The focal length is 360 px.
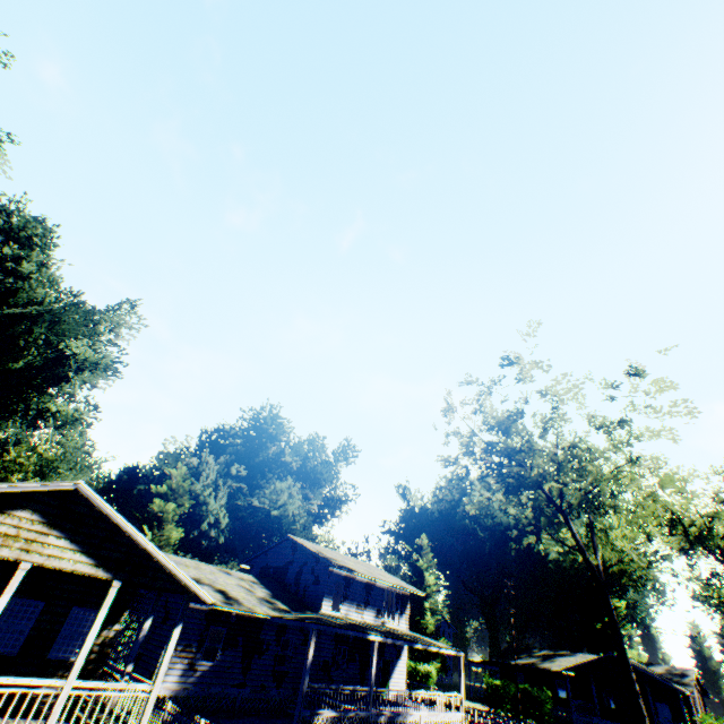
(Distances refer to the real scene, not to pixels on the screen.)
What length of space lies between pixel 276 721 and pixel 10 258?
43.1m

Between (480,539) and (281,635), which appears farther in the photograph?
(480,539)

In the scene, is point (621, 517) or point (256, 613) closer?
point (256, 613)

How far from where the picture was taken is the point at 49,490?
1095 cm

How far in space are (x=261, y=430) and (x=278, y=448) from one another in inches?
136

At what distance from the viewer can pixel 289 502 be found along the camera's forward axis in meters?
38.8

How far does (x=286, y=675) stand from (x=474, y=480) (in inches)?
2380

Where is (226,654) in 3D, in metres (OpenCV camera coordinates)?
(-7.39, 15.98, 19.78)

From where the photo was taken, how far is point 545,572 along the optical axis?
208ft

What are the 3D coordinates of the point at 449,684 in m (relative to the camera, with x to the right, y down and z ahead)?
(15.33, 56.49, 63.31)

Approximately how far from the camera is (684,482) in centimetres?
1831

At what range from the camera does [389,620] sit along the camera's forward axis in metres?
29.3

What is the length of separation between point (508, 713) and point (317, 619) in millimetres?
36025

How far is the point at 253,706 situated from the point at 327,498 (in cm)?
2495

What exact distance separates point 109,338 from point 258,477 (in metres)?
24.7

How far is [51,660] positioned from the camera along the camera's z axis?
13250 millimetres

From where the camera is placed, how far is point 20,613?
19.7 m

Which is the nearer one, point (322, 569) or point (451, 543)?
point (322, 569)

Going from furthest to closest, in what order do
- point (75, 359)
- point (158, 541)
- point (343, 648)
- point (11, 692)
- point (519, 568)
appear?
point (519, 568) > point (75, 359) > point (158, 541) > point (343, 648) > point (11, 692)

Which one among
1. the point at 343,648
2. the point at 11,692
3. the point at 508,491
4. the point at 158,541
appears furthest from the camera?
the point at 158,541

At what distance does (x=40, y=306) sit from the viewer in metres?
35.1

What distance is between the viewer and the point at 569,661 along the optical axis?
1812 inches

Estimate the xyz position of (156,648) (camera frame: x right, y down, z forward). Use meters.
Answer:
(-10.34, 14.45, 18.23)
